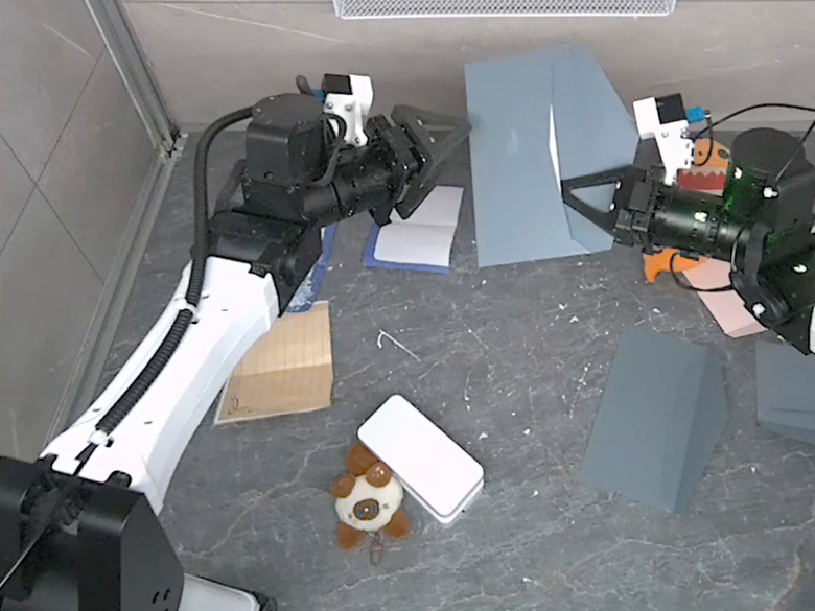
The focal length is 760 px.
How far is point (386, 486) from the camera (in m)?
0.83
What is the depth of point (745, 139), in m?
0.62
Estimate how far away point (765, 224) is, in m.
0.62
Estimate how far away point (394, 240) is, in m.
1.07
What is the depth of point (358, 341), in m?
0.99
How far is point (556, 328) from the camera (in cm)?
100.3
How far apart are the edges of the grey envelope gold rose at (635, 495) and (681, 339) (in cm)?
20.8
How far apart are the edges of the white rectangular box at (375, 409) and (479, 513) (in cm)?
16.3
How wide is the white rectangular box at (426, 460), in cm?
8.1
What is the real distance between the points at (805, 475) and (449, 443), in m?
0.42
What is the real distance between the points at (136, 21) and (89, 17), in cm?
6.5
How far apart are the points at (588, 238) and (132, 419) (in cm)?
41.2
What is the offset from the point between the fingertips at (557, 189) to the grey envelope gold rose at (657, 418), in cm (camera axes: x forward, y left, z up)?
17.7, -13.7, -27.5
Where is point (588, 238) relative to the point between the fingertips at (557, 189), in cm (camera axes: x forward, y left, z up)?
-2.6, -2.7, -4.6
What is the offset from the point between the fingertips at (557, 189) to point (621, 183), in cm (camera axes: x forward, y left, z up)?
-3.8, -5.6, 0.6
